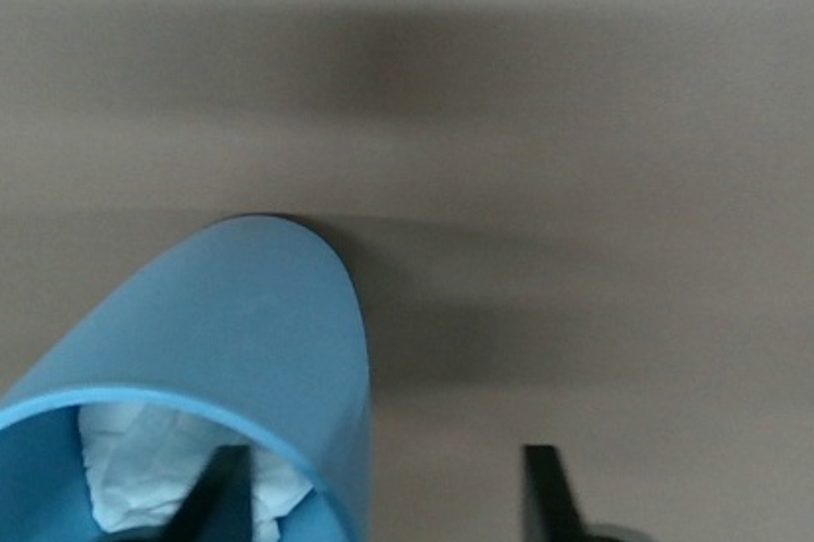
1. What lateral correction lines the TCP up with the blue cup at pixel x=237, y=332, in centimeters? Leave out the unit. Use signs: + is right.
-2.8
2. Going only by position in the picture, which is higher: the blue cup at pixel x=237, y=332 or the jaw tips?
the blue cup at pixel x=237, y=332
